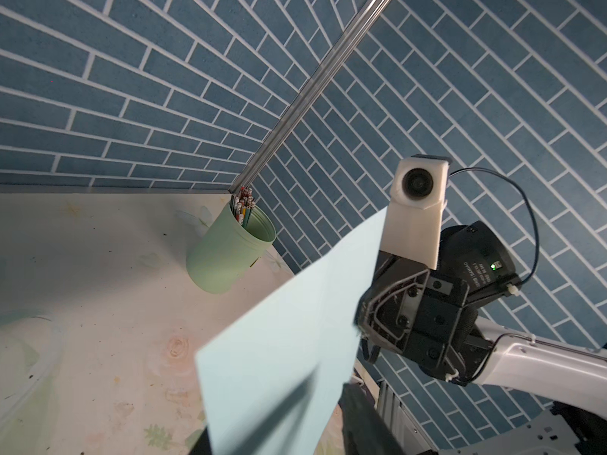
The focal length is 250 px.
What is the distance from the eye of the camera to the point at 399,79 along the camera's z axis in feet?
2.085

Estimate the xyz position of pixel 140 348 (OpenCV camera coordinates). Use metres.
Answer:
(-0.228, 0.159, 0.339)

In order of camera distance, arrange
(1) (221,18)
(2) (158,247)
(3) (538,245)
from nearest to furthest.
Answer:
(1) (221,18) < (2) (158,247) < (3) (538,245)

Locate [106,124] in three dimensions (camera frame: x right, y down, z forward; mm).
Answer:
(-317, -153, 408)

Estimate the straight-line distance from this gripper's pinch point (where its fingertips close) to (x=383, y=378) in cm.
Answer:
75.9

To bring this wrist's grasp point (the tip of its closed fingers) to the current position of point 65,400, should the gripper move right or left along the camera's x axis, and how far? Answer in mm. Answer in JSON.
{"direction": "left", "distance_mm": 255}

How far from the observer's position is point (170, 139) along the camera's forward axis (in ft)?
1.706

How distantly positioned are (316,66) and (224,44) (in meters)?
0.293

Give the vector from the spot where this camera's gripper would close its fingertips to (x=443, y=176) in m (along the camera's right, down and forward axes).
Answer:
(0.093, -0.086, 0.077)

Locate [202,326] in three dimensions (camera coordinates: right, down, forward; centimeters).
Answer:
(-17.6, 16.2, 43.0)

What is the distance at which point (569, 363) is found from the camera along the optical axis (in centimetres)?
27.2

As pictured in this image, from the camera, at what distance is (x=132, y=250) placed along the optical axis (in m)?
0.423

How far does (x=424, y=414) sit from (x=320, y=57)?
0.930 meters

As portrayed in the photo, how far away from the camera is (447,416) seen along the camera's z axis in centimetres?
66.2

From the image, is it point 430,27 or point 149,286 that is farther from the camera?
point 430,27

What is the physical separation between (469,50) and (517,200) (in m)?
0.316

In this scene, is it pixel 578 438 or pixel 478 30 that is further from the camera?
pixel 478 30

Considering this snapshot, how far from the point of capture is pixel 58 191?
0.399 meters

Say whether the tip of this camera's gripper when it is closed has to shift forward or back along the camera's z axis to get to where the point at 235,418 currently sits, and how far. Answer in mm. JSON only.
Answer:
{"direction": "back", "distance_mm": 35}

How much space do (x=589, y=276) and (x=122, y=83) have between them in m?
0.917

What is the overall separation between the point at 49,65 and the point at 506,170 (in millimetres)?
791

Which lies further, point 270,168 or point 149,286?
point 270,168

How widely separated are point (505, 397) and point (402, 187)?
0.722m

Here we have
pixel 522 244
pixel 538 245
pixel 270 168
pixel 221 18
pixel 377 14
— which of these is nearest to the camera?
pixel 221 18

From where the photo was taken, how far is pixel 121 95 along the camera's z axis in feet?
1.289

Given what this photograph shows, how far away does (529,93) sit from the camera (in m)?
0.545

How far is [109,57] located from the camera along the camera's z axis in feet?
1.139
